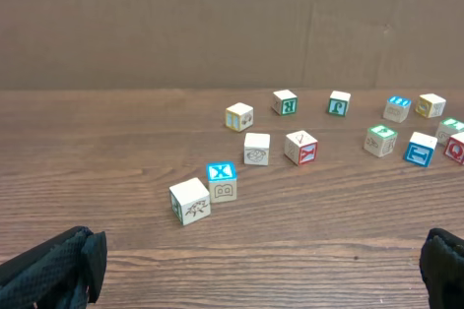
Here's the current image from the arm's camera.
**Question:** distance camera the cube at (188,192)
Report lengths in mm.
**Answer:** Close to 315 millimetres.

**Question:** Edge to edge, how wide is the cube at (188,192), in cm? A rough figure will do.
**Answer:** Close to 4 centimetres.

